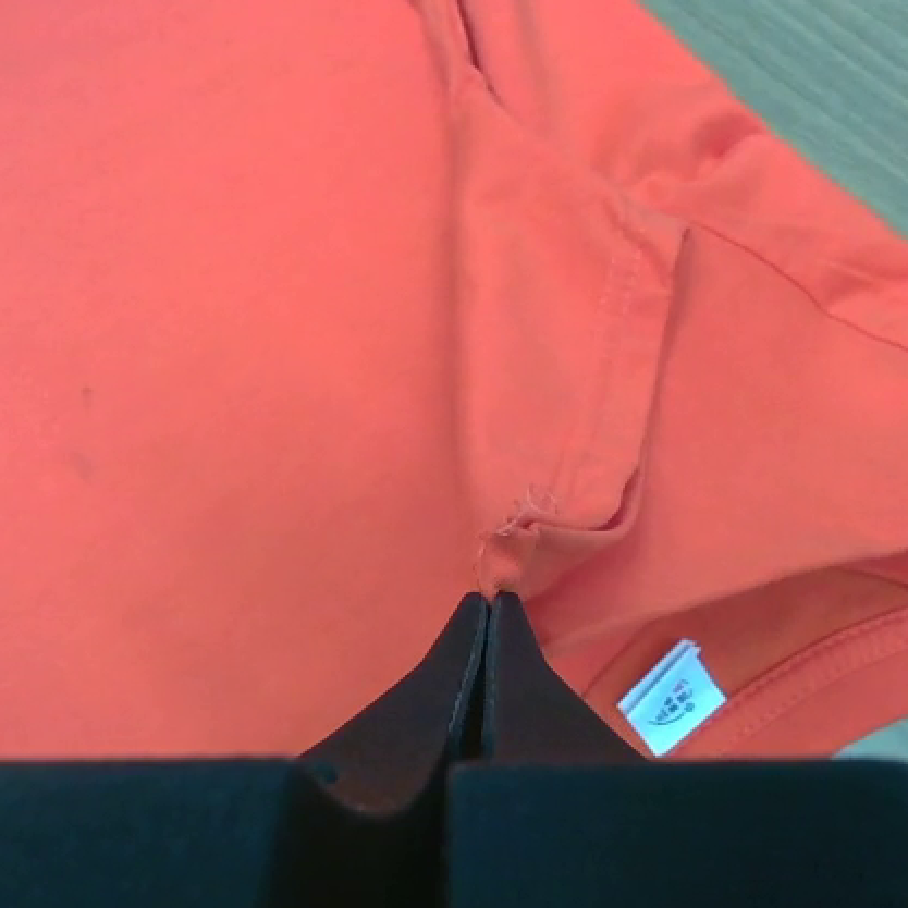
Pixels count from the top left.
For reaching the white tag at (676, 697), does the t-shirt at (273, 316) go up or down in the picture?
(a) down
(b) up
a
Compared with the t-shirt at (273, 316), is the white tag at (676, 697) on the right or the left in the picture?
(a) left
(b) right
b
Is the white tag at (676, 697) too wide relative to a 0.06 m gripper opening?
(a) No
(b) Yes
a
